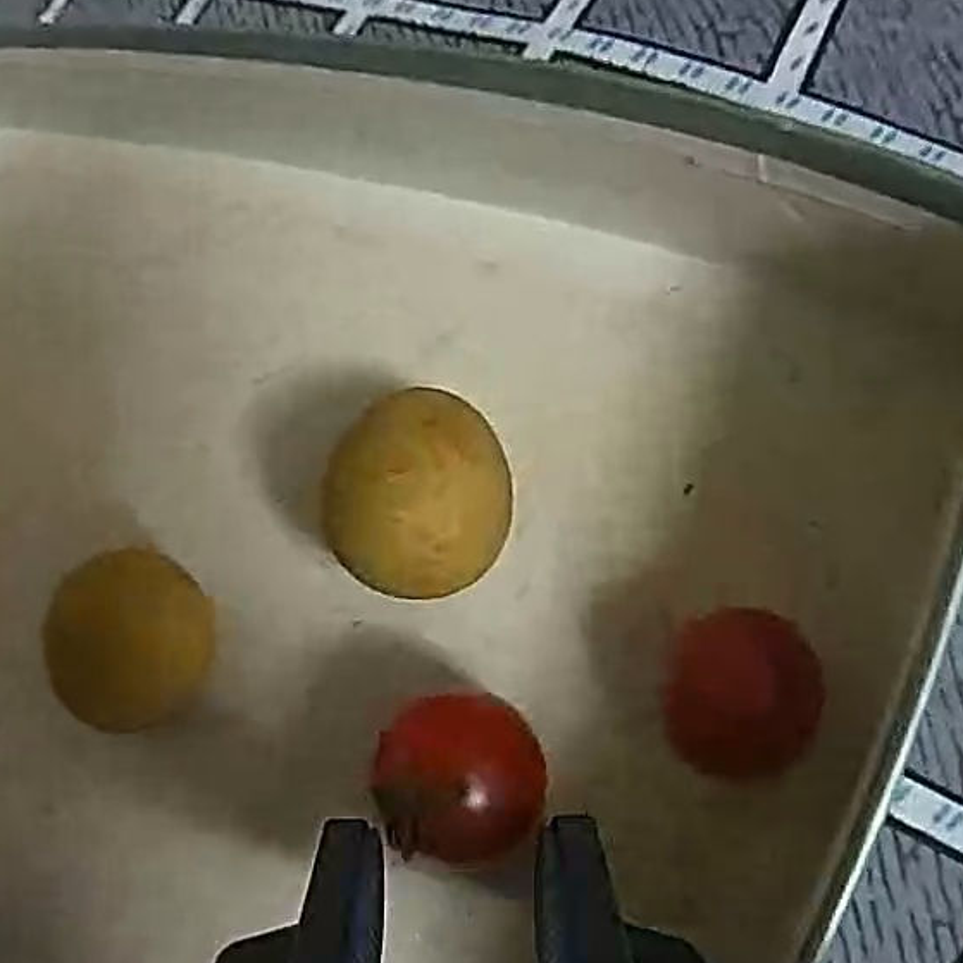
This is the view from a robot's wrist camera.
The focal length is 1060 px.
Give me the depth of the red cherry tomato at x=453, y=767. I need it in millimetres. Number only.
121
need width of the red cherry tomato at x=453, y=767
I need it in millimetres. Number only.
21
